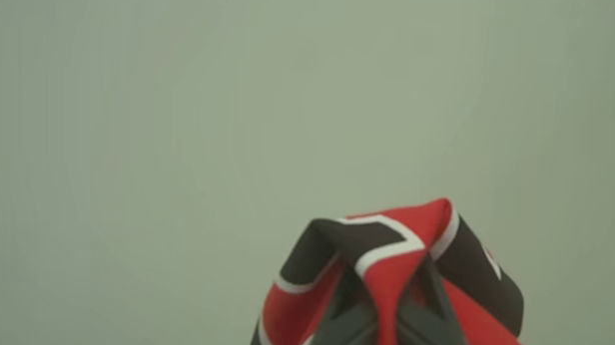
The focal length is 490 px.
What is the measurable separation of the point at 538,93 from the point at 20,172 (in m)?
0.535

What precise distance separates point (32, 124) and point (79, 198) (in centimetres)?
7.8

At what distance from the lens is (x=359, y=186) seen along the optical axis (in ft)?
1.800

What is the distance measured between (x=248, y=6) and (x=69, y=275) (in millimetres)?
326

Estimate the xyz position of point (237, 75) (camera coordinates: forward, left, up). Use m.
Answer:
(0.510, 0.064, 0.093)

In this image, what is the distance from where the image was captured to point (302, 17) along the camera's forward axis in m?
0.500

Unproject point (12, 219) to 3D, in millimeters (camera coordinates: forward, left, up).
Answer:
(529, 280, -48)

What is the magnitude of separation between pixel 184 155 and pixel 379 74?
0.213 m

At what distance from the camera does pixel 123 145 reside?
520 mm

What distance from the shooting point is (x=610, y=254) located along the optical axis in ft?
1.956

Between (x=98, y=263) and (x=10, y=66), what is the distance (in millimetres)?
198

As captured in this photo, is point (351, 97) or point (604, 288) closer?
point (351, 97)

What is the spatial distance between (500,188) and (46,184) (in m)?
0.477

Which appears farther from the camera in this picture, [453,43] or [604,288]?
[604,288]

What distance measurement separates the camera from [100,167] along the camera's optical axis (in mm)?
523

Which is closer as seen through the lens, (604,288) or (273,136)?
(273,136)

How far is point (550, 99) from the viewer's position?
0.536m

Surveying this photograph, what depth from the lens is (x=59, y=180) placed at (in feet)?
1.719

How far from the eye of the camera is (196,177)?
533 mm

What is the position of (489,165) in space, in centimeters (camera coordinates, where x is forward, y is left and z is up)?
(55.3, -21.2, 1.1)

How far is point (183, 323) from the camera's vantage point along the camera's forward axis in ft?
1.873
